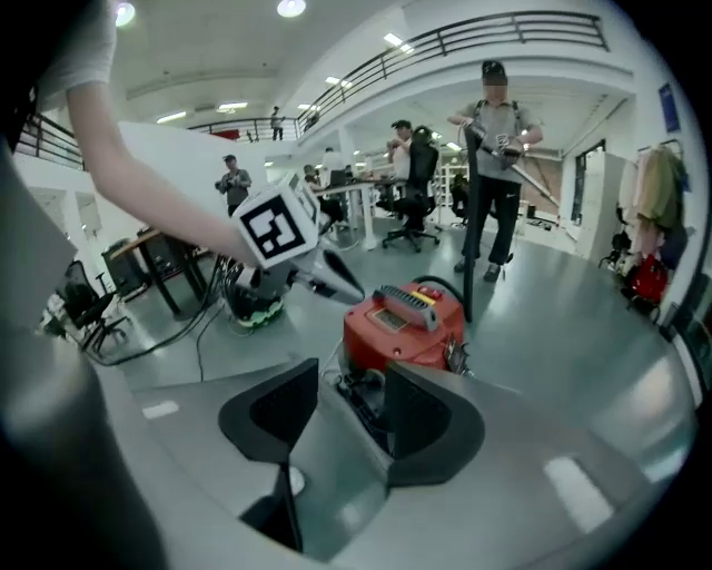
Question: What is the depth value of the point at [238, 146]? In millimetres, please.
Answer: 2531

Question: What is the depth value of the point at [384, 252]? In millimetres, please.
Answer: 1699

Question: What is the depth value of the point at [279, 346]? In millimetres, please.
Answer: 775

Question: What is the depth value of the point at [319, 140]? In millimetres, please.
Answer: 3767

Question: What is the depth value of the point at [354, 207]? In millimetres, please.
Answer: 2966

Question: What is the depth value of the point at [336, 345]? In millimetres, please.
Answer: 762

